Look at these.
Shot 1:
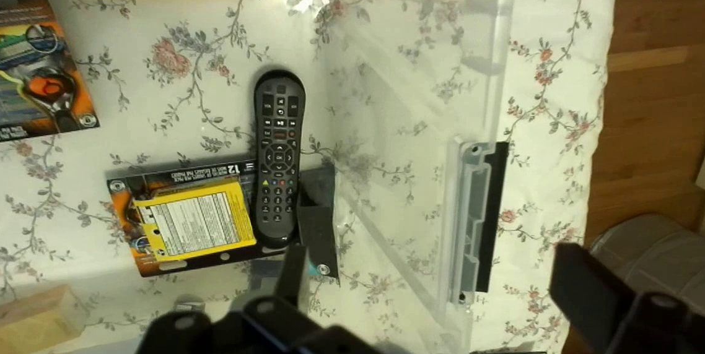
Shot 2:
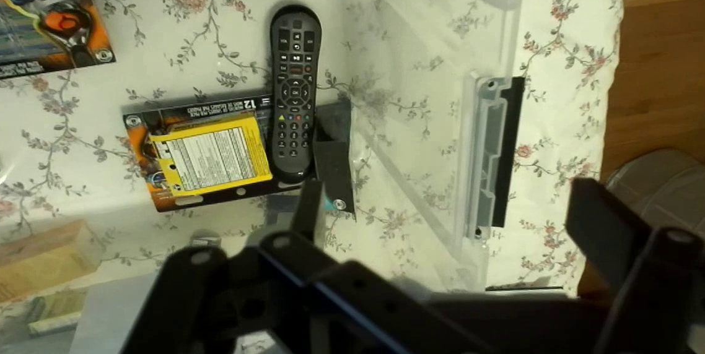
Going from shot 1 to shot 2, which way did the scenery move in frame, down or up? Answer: up
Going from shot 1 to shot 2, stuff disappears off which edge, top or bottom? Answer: top
